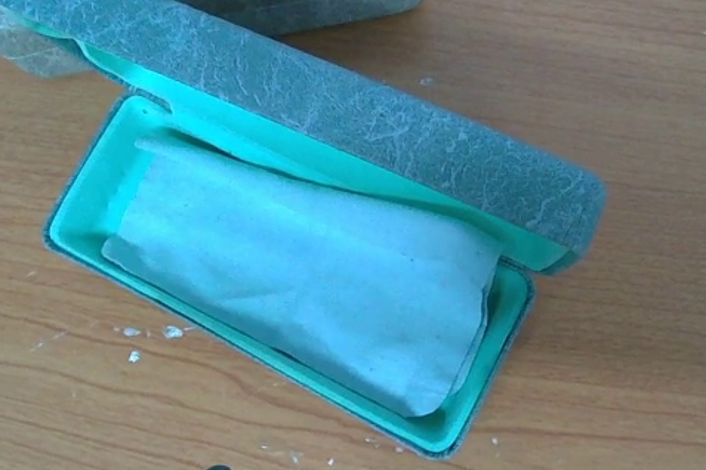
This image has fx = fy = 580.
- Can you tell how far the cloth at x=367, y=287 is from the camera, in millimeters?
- approximately 197 millimeters
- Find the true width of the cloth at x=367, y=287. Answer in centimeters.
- approximately 5.6 centimeters
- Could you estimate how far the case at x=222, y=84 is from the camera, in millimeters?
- approximately 130 millimeters
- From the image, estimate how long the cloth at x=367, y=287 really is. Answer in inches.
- approximately 5.4 inches
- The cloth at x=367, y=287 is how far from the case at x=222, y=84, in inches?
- approximately 3.4 inches
